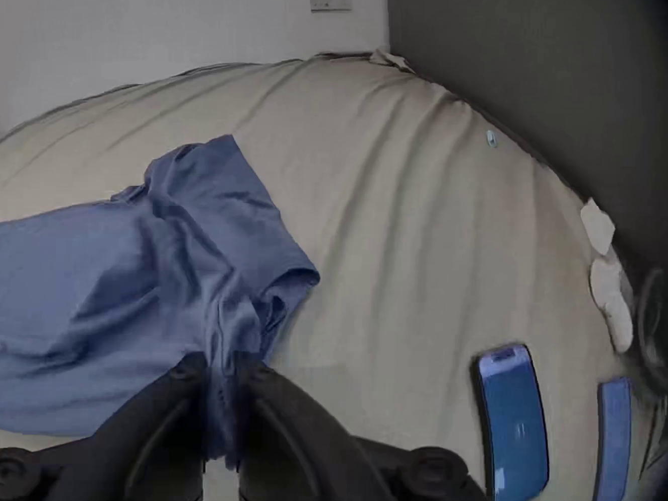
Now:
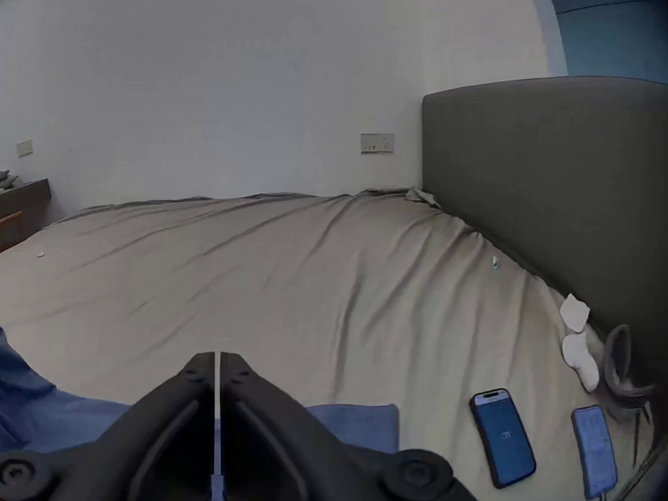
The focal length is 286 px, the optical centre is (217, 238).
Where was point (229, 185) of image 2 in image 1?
[156, 65]
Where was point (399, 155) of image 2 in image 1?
[359, 14]
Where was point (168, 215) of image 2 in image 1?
[85, 114]
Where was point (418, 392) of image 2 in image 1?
[382, 356]
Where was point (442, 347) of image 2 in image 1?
[426, 268]
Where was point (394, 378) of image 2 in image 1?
[344, 328]
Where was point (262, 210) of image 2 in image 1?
[191, 86]
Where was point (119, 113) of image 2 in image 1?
[21, 18]
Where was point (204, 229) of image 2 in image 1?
[117, 121]
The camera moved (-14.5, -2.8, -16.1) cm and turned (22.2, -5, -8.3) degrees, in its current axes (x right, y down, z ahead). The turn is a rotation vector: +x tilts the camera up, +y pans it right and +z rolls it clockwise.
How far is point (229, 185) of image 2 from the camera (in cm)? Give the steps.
Match in image 1: (156, 65)
Lens distortion: too large to triangulate
Estimated depth ≈ 147.5 cm
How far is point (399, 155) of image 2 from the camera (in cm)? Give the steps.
Match in image 1: (359, 14)
Lens distortion: too large to triangulate
Estimated depth ≈ 120.0 cm
